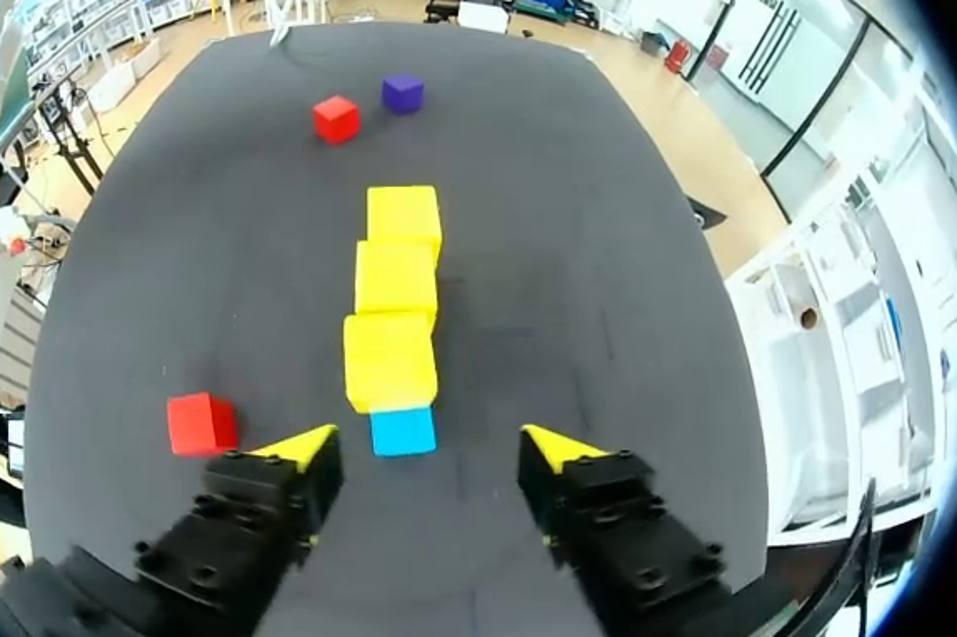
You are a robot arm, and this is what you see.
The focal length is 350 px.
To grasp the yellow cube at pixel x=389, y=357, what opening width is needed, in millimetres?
30 millimetres.
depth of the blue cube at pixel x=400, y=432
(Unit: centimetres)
15.7 centimetres.
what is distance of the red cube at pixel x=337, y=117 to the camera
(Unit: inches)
10.2 inches.
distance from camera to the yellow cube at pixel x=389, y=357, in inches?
4.6 inches.
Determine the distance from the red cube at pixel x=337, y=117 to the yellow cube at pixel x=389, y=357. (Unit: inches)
9.4 inches.
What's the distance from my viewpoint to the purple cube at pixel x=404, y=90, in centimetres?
28.8 centimetres.
